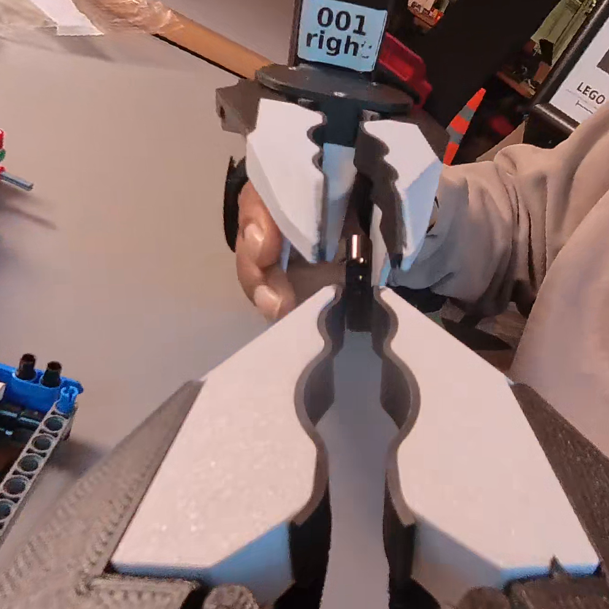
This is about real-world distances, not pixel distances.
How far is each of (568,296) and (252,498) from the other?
0.272 meters

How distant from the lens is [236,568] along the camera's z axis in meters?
0.064

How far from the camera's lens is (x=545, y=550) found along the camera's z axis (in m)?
0.061

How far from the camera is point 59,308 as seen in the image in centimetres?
24.3

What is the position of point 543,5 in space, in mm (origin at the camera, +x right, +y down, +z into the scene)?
(524, -644, 1066)

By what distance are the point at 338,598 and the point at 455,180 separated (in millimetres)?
295

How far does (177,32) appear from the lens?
2.018 ft

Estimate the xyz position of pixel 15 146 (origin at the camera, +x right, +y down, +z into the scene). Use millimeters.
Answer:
(-171, -93, 328)

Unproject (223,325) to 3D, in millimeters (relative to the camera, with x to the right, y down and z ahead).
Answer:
(-43, 13, 282)

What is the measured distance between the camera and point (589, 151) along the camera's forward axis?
13.92 inches

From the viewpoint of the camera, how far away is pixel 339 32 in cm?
24.4

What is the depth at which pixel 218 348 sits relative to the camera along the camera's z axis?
0.266m

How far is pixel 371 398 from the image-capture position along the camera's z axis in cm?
28.5

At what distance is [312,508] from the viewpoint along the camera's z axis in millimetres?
70
